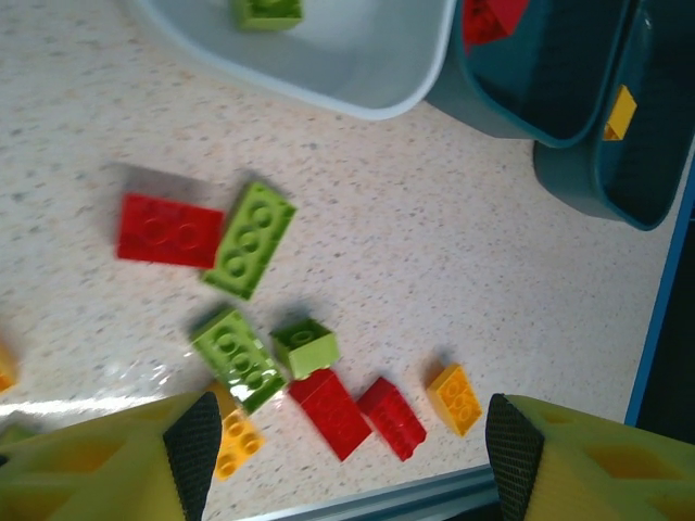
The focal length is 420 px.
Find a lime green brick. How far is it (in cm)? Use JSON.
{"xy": [305, 346], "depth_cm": 25.2}
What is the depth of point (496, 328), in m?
0.40
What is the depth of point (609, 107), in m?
0.32
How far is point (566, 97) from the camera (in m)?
0.34
